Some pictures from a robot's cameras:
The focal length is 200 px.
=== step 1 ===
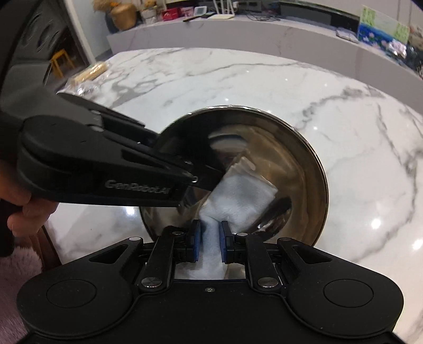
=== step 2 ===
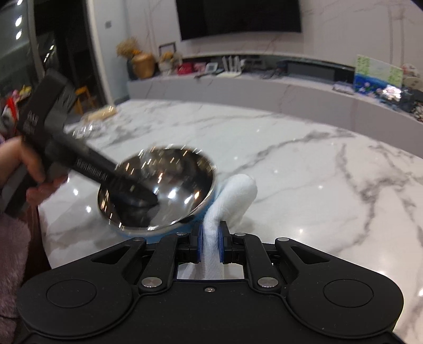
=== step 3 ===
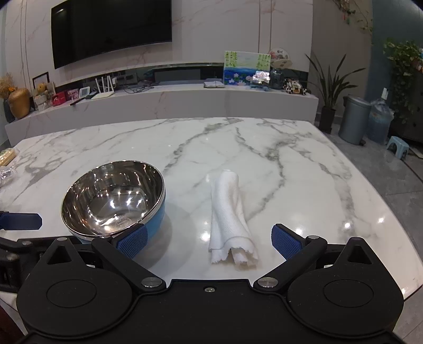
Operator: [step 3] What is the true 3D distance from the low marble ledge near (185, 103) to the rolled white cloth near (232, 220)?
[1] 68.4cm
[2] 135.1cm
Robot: 2
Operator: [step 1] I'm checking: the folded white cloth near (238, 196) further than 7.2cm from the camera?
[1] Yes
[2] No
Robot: 1
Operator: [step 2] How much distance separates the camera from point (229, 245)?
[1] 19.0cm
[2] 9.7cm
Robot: 2
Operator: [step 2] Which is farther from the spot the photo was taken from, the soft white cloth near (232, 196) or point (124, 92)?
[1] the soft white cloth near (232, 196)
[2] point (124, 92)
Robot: 2
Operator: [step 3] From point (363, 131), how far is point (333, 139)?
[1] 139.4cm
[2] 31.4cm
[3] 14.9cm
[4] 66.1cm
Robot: 2
